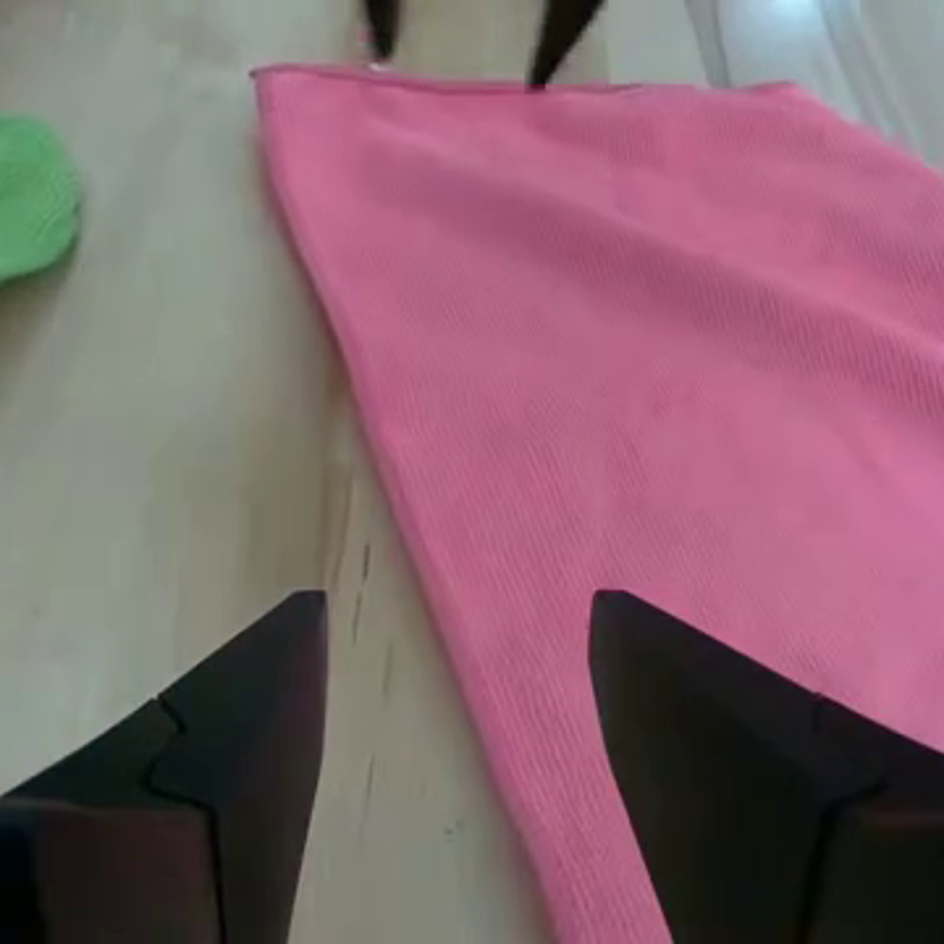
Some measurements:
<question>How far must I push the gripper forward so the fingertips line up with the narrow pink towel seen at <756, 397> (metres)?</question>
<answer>0.159 metres.</answer>
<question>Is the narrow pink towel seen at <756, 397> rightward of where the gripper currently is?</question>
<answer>Yes.</answer>
